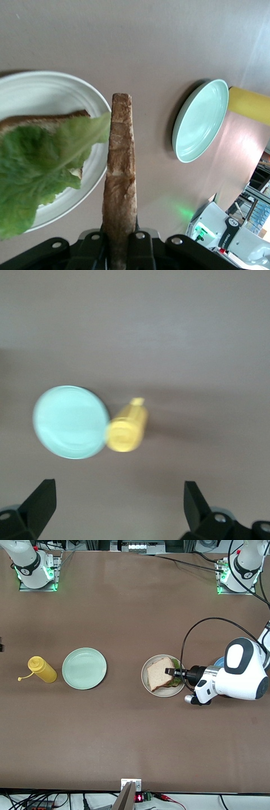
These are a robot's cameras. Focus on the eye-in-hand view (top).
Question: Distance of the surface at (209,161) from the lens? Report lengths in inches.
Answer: 27.6in

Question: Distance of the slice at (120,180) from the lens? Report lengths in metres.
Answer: 0.122m

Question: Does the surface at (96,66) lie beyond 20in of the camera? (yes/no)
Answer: No

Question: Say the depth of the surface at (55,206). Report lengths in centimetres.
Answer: 29.7cm

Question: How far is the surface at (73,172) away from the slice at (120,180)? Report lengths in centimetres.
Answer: 16.7cm

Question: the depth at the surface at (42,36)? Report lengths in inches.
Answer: 8.4in

